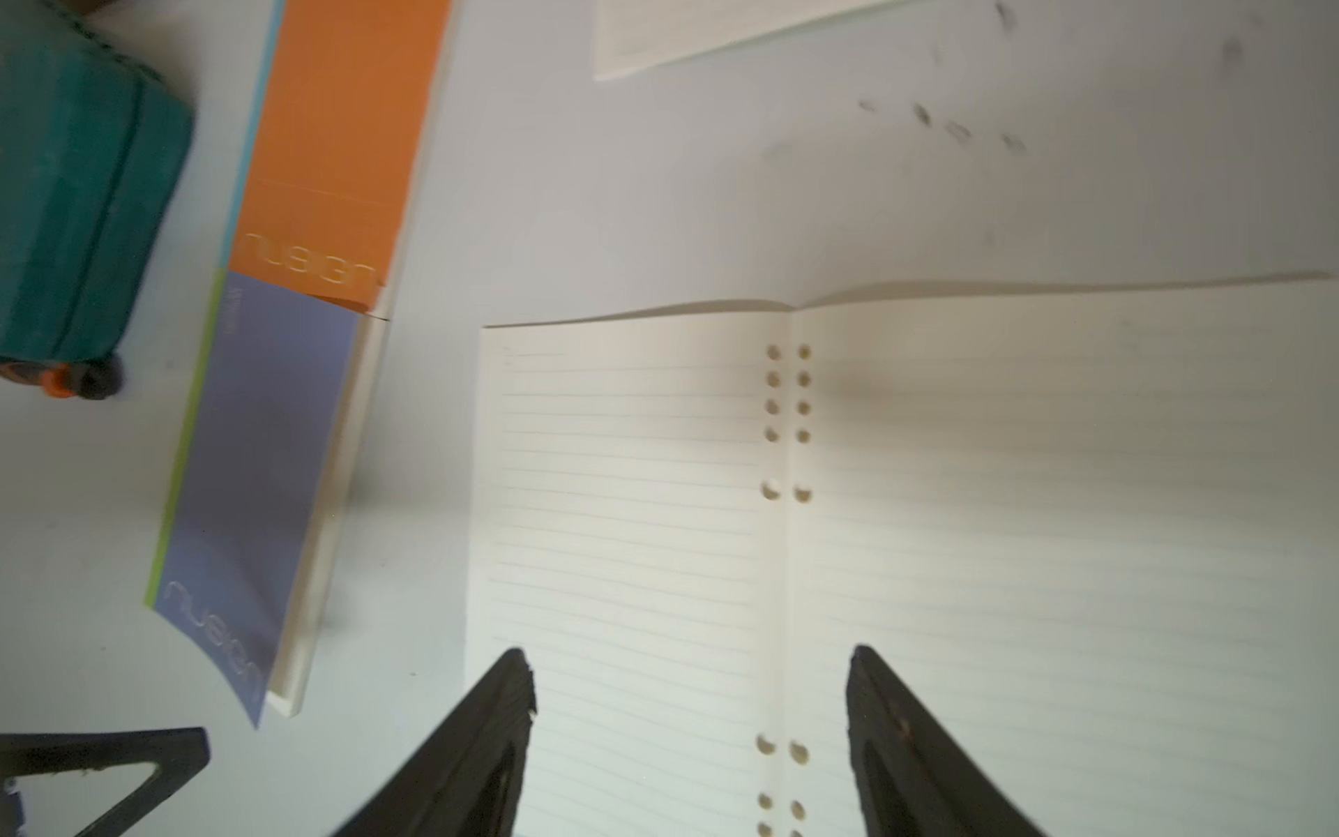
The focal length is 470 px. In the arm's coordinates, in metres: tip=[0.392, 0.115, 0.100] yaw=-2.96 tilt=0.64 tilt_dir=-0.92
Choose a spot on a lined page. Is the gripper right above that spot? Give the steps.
Lined page: at (630, 530)
Going straight down, the gripper lands at: (751, 578)
Offset right in the picture ≈ -0.052 m
Offset up in the picture ≈ 0.016 m
Picture right, in the arm's axes = (cos(yaw), sin(yaw)) = (cos(-2.96), sin(-2.96)) = (-0.984, -0.181)
Picture up, in the arm's axes = (-sin(yaw), cos(yaw)) = (0.181, -0.984)
Move = offset right × picture right + offset up × picture up = -0.052 × (-0.984, -0.181) + 0.016 × (0.181, -0.984) = (0.054, -0.006) m
Goal = tip + move = (0.392, 0.115) + (0.054, -0.006) = (0.446, 0.109) m
Distance to move = √(0.054² + (-0.006)²) = 0.054 m
Lined up (within 0.02 m)? 0.054 ≥ 0.02, so no
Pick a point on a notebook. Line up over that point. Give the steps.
Notebook: at (1020, 489)
Going straight down, the gripper lands at: (751, 578)
Offset right in the picture ≈ 0.089 m
Offset up in the picture ≈ 0.034 m
Picture right, in the arm's axes = (cos(yaw), sin(yaw)) = (cos(-2.96), sin(-2.96)) = (-0.984, -0.181)
Picture up, in the arm's axes = (-sin(yaw), cos(yaw)) = (0.181, -0.984)
Move = offset right × picture right + offset up × picture up = 0.089 × (-0.984, -0.181) + 0.034 × (0.181, -0.984) = (-0.081, -0.050) m
Goal = tip + move = (0.392, 0.115) + (-0.081, -0.050) = (0.311, 0.065) m
Distance to move = √((-0.081)² + (-0.050)²) = 0.095 m
Already lined up (within 0.02 m)? 0.095 ≥ 0.02, so no
